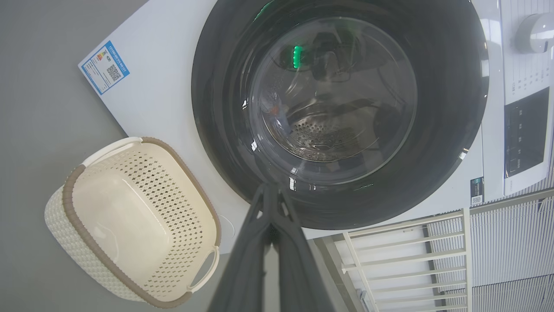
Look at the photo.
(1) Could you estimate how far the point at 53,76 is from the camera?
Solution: 39.6 centimeters
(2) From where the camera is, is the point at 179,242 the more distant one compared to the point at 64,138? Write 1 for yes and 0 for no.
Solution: 1
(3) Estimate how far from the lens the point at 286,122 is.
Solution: 42.7 centimeters
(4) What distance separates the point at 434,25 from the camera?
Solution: 27.0 centimeters
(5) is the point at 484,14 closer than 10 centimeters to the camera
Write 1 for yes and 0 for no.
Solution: 0
